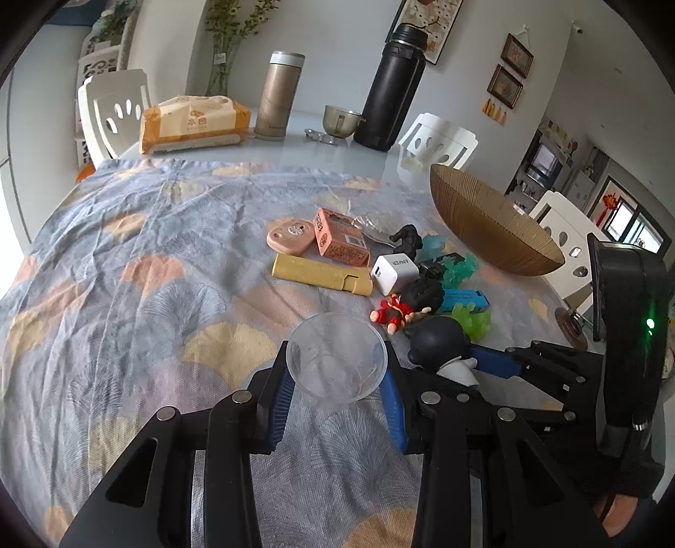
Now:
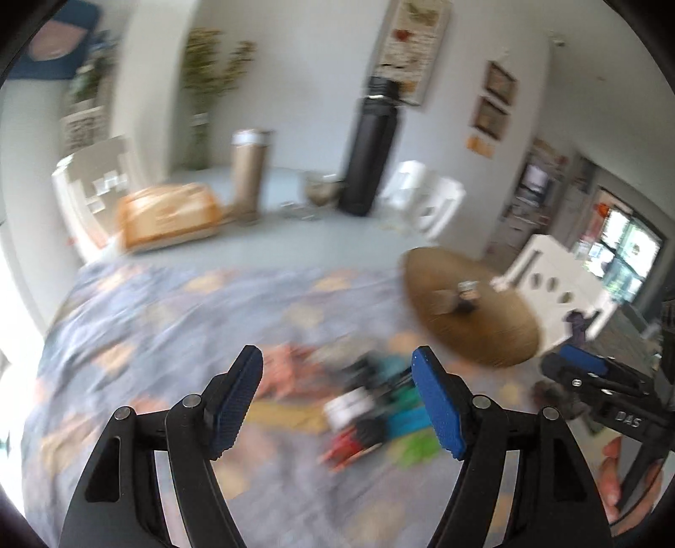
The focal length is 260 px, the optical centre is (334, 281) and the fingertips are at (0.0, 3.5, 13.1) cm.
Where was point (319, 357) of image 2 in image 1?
[355, 222]
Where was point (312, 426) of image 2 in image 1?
[356, 287]
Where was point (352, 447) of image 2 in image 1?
[404, 309]
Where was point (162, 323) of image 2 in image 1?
[182, 196]
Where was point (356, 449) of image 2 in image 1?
[408, 311]
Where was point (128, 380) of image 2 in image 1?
[140, 239]
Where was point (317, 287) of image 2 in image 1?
[346, 185]
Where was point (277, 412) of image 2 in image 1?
[315, 268]
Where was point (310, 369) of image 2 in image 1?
[347, 230]
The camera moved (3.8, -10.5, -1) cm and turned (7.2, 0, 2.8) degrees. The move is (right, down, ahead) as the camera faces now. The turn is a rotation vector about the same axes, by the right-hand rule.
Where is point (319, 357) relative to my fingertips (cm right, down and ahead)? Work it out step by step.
Same point in image 1: (355, 222)
Lens distortion: small
With the camera's turn undone = (355, 222) rotated by (-7.2, 0, -2.8) degrees = (353, 255)
Shift in y = 255 − 357 = -102 px
Pixels from centre = 255 − 281 = -26 px
Depth = (focal length × move down − pixels from centre × move ahead) ÷ shift = (260 × (-10.5) − (-26) × (-1)) ÷ (-102) = (-2730 − 26) ÷ (-102) = -2756 ÷ (-102) = 27.0 cm
Right of the camera ≈ -1.6 cm
Down from the camera ≈ 8.2 cm
From the fingertips = (right, down, depth) − fingertips = (-1.6, 8.2, 27.0) − (0.0, 3.5, 13.1) = (-1.6, 4.7, 13.9) cm
Between the fingers? no
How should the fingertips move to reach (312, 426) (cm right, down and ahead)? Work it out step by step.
Same point in image 1: (356, 287)
Lens distortion: too large to triangulate
Depth by eye ≈ 21.6 cm
Right of the camera ≈ -2.0 cm
Down from the camera ≈ 13.6 cm
From the fingertips = (right, down, depth) − fingertips = (-2.0, 13.6, 21.6) − (0.0, 3.5, 13.1) = (-2.0, 10.1, 8.5) cm
Between the fingers? no
